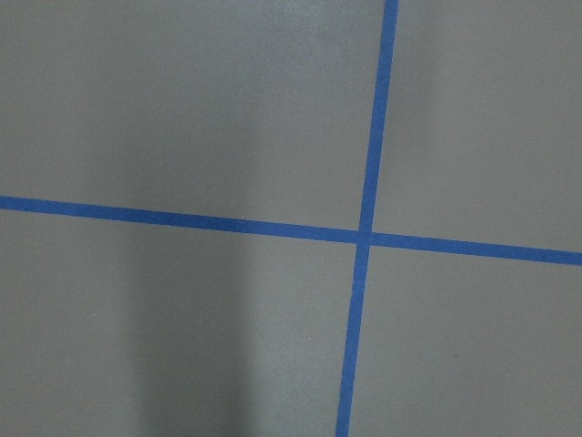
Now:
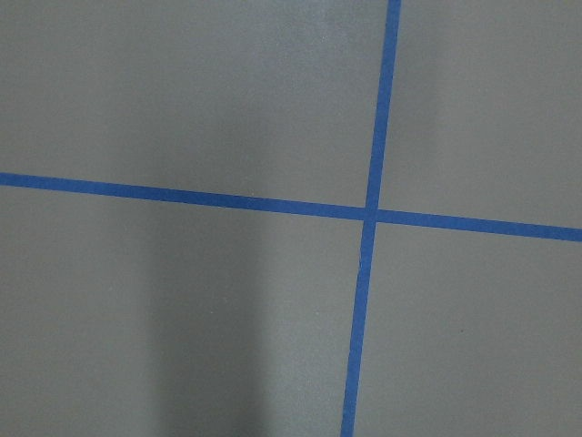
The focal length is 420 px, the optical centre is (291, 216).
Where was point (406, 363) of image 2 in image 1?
[399, 389]
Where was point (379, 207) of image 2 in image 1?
[373, 229]
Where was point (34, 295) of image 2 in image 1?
[13, 321]
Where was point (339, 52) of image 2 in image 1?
[332, 68]
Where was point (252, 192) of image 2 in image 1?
[241, 214]
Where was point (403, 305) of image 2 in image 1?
[397, 330]
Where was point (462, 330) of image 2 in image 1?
[456, 354]
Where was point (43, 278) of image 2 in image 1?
[22, 303]
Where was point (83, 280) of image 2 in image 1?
[65, 306]
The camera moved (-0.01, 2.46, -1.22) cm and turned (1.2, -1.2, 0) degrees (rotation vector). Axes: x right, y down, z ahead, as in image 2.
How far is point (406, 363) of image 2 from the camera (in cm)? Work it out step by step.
In image 1: (399, 389)
Lens distortion: small
Without the rotation = (399, 389) rotated by (-1.2, 1.2, 0) degrees = (409, 400)
Shift in y = 400 - 363 = 37 px
Pixels from centre = 400 - 216 = 184 px
Depth = (focal length · move down - pixels from centre · move ahead) / shift = (420 · 2.46 - 184 · (-1.22)) / 37 = (1033.2 - (-224.48)) / 37 = 1257.68 / 37 = 34.0 cm
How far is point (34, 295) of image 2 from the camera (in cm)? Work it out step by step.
In image 1: (13, 321)
Lens distortion: small
Without the rotation = (13, 321) rotated by (-1.2, 1.2, 0) degrees = (24, 329)
Shift in y = 329 - 295 = 34 px
Pixels from centre = 329 - 216 = 113 px
Depth = (focal length · move down - pixels from centre · move ahead) / shift = (420 · 2.46 - 113 · (-1.22)) / 34 = (1033.2 - (-137.86)) / 34 = 1171.06 / 34 = 34.4 cm
